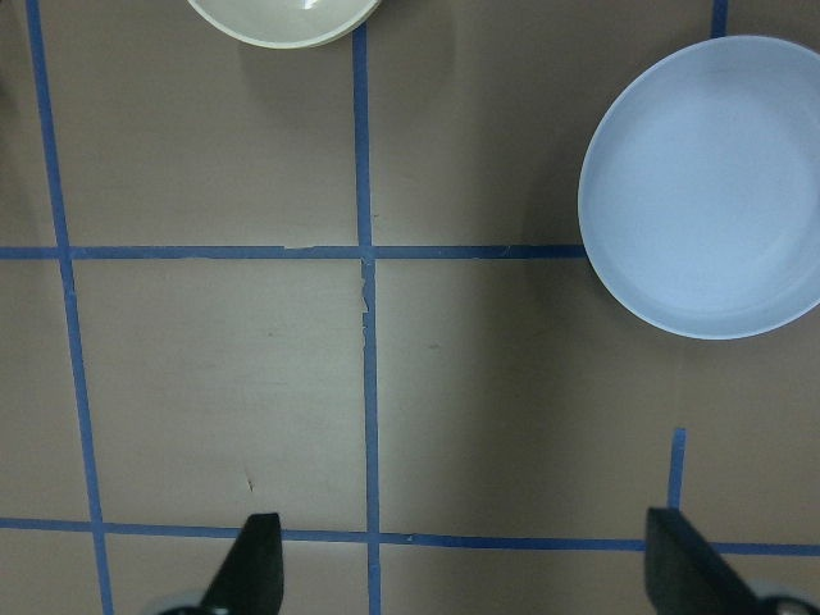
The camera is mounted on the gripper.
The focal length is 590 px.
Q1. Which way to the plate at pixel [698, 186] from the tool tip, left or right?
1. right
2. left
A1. 1

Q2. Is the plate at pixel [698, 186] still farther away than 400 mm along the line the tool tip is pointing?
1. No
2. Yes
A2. 1

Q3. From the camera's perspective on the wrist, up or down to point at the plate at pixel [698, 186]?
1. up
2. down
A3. 1

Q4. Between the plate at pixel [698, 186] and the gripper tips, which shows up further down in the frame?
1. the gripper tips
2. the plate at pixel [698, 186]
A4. 1

